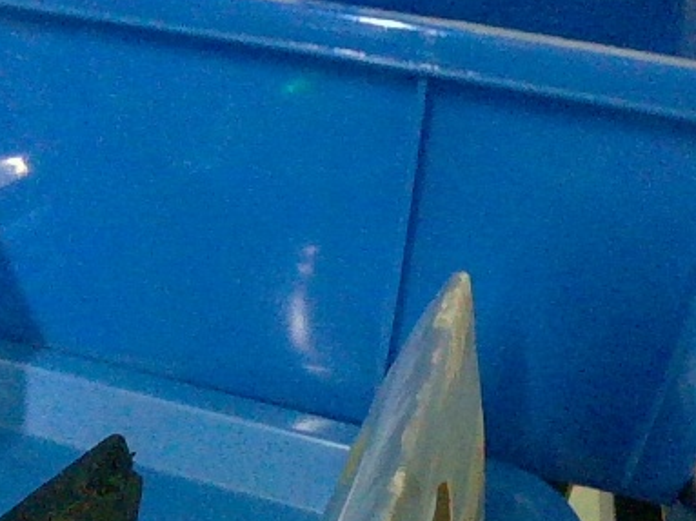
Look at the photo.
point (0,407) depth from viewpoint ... 0.31 meters
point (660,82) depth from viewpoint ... 0.20 meters
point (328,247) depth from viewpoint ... 0.26 meters
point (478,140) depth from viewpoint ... 0.23 meters
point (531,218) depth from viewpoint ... 0.23 meters
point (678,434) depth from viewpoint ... 0.26 meters
